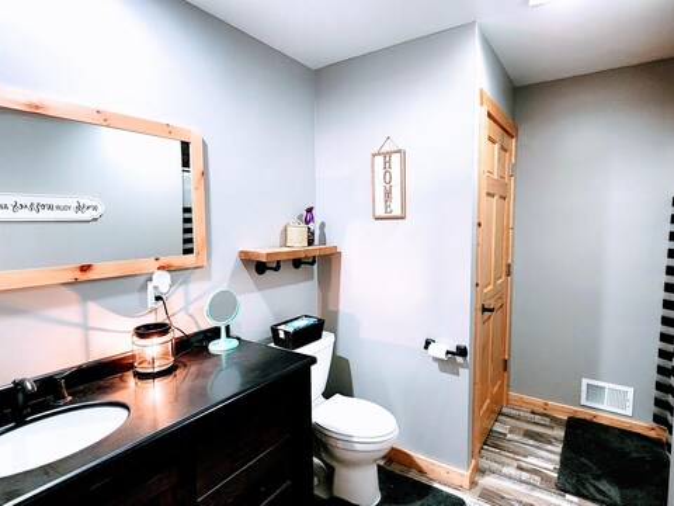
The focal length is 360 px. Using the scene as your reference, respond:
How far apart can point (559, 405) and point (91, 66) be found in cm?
338

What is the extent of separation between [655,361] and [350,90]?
262 centimetres

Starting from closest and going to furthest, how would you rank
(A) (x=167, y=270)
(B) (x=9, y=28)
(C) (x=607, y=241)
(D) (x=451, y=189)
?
(B) (x=9, y=28), (A) (x=167, y=270), (D) (x=451, y=189), (C) (x=607, y=241)

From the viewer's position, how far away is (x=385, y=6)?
1666mm

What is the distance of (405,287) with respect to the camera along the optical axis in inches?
82.9

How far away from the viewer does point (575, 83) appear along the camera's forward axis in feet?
8.04

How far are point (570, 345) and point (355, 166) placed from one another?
2.02 metres

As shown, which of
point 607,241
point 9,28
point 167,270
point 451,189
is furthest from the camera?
point 607,241

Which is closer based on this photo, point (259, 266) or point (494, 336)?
point (259, 266)

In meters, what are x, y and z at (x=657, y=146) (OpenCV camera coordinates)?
(2.04, -0.67, 2.23)

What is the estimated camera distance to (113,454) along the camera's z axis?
0.90 meters

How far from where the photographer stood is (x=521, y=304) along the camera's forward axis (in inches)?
108

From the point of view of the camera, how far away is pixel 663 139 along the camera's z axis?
7.27 feet

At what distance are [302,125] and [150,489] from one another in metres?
1.94

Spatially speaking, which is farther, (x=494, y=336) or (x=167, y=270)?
(x=494, y=336)

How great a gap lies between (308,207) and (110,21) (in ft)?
4.24

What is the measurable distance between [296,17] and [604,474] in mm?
2945

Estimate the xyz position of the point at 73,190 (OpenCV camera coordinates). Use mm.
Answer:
(-920, -219, 1301)

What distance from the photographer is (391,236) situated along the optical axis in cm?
214

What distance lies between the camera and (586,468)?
205 centimetres

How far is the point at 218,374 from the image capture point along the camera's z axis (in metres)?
1.39

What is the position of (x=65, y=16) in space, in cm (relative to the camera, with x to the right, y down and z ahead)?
(-93, -81, 128)
